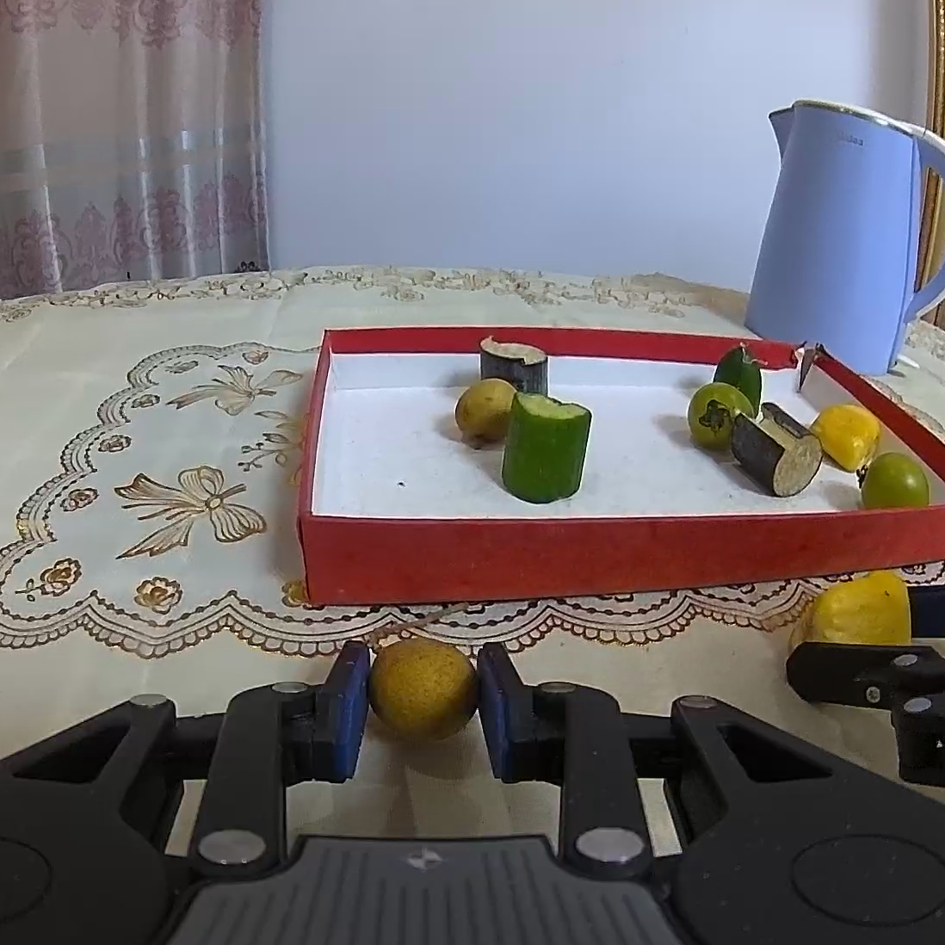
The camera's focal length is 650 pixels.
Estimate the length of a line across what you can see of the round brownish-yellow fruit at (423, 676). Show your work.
Real size ~ 2.4 cm
Endpoints: (423, 639), (423, 744)
Apparent size = 744 - 639 = 105 px
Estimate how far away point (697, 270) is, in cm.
110.2
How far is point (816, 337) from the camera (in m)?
0.46
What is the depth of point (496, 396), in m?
0.28
